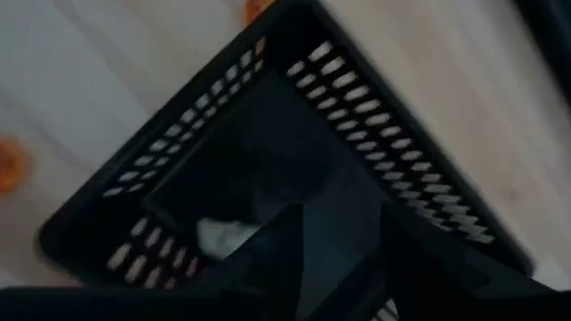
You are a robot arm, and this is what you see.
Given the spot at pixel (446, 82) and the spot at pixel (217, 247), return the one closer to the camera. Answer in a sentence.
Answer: The spot at pixel (217, 247) is nearer.
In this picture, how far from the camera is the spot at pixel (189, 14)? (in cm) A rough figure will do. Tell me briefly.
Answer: Approximately 15 cm.
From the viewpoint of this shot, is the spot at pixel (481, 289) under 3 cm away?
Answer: no
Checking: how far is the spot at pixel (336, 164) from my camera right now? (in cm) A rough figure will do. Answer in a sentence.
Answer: That's 17 cm.
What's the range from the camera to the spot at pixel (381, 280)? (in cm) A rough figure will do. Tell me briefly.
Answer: Depth: 19 cm.
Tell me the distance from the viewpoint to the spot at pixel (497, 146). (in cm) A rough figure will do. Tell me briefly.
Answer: Looks like 20 cm.
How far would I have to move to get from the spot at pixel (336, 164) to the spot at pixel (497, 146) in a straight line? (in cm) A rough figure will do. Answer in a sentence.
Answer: That's roughly 10 cm.
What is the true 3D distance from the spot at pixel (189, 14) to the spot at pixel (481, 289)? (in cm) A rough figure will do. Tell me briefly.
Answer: Roughly 15 cm.
